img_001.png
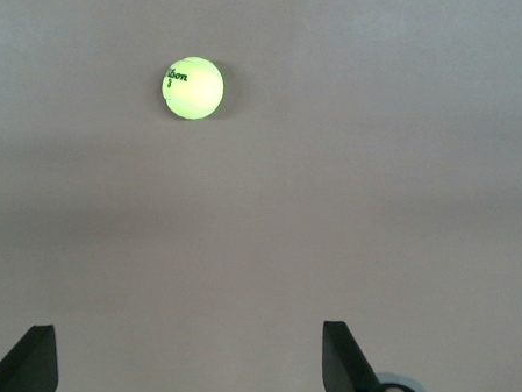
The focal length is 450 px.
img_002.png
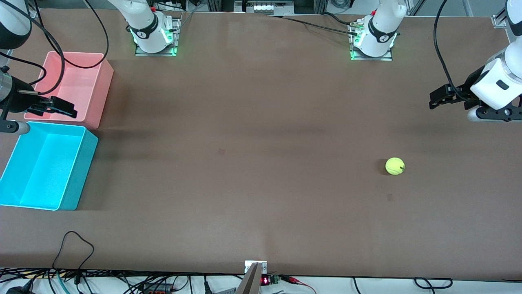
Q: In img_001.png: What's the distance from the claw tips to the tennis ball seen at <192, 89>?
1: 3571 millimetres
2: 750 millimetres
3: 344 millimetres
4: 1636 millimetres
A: 3
